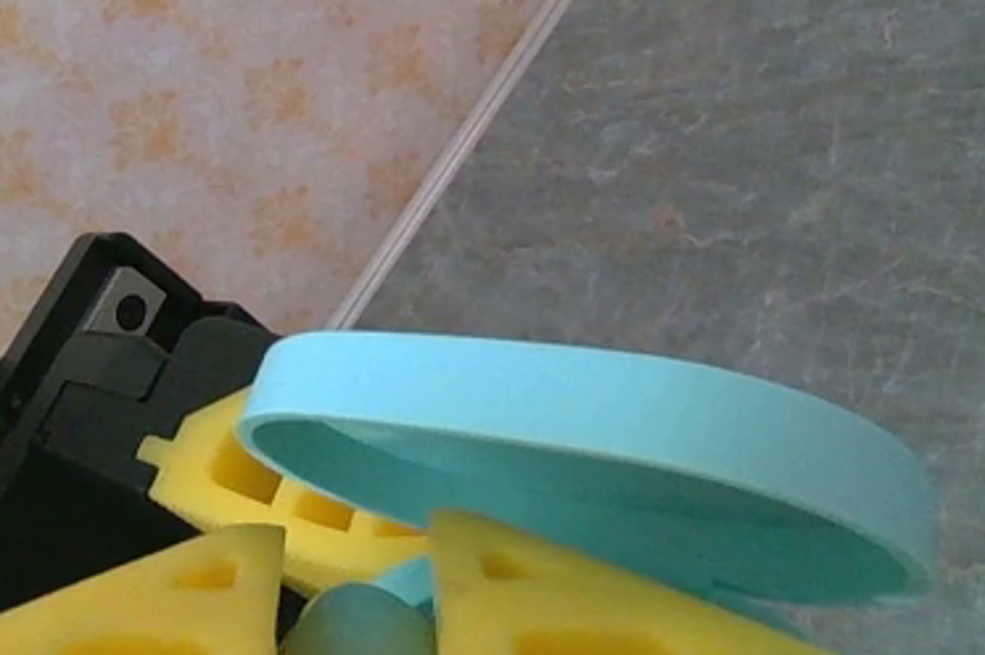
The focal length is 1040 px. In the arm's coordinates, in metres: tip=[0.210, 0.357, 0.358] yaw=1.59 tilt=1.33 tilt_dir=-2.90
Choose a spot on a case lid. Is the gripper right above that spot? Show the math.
Case lid: pixel (450, 423)
Going straight down, the gripper lands: below the image
Offset right in the image: about 0.021 m
Offset up in the image: about 0.000 m
Image right, in the arm's axes = (cos(yaw), sin(yaw)) = (cos(1.59), sin(1.59)) = (-0.019, 1.000)
Image up, in the arm's axes = (-sin(yaw), cos(yaw)) = (-1.000, -0.019)
Move = offset right * image right + offset up * image up = 0.021 * (-0.019, 1.000) + 0.000 * (-1.000, -0.019) = (0.000, 0.021) m
New position = tip + move = (0.210, 0.357) + (0.000, 0.021) = (0.210, 0.378) m
Distance to move = sqrt(0.000^2 + 0.021^2) = 0.021 m
Lined up (within 0.02 m)? 0.021 >= 0.02, so no
